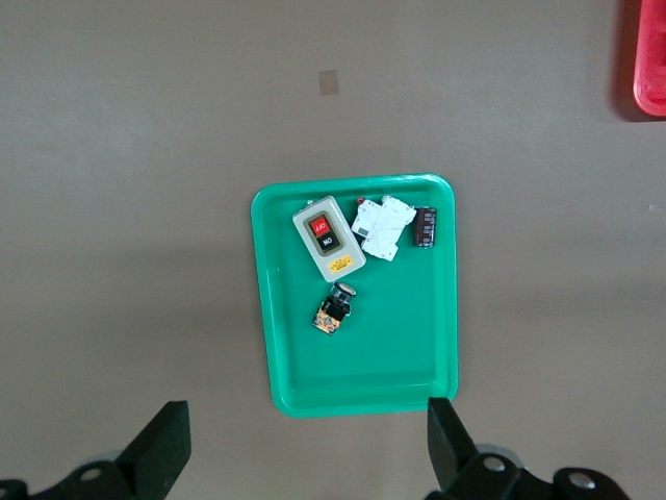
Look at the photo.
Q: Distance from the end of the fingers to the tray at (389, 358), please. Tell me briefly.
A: About 44.5 centimetres straight-line.
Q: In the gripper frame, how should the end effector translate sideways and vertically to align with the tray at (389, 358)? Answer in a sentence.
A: The gripper should go 8.8 centimetres to the right and 12.8 centimetres down.
